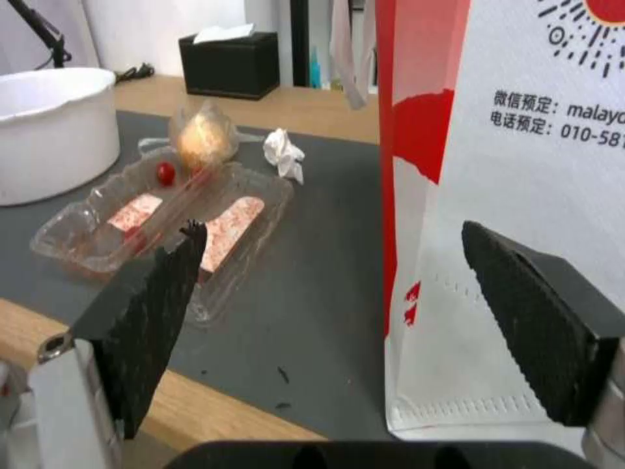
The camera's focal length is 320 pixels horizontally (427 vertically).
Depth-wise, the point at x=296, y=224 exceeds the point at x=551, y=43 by eleven inches.
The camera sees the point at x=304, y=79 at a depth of thirty-eight inches.
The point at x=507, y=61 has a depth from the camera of five inches.
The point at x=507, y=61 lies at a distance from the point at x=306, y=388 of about eight inches.
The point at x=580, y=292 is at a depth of three inches.
